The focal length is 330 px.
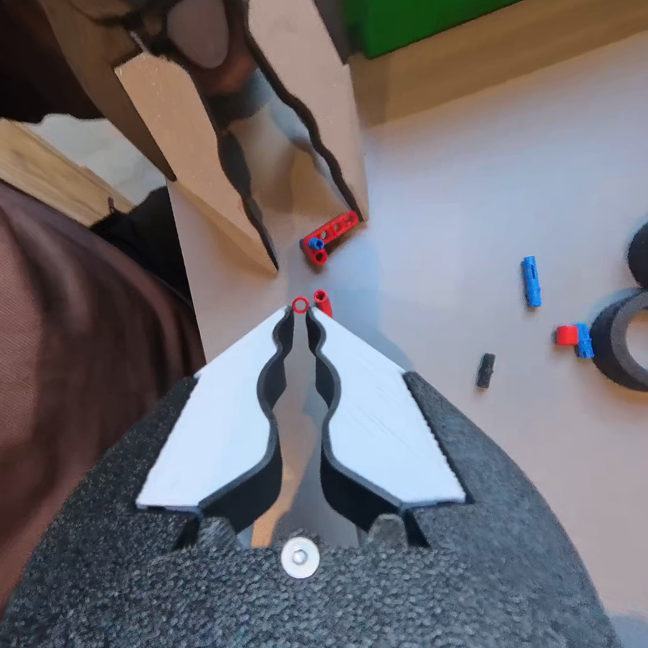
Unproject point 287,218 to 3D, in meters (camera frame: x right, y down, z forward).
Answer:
(-0.022, -0.059, 0.193)

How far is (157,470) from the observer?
0.065 meters

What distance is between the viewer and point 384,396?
0.089 meters

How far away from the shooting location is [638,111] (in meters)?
0.175

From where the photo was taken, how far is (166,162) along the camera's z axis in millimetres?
142

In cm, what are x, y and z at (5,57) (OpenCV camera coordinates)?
(-21.0, -17.3, 21.6)

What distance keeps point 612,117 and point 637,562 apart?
0.201 m

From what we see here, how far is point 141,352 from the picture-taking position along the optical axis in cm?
21.9

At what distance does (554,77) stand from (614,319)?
12.9 cm

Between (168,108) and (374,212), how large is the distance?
0.106 m

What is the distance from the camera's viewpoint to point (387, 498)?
0.207 ft

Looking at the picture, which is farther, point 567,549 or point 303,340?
point 303,340

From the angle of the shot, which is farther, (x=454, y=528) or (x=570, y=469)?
(x=570, y=469)

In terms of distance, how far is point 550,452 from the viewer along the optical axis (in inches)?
5.95

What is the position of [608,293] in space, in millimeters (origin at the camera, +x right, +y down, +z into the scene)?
(128, -13, 161)

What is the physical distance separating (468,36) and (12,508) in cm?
33.6

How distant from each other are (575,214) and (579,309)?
47mm

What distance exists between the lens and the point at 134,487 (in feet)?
0.202

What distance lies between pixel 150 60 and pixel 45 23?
137 millimetres

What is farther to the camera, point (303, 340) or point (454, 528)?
point (303, 340)

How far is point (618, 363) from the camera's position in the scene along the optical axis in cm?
14.2
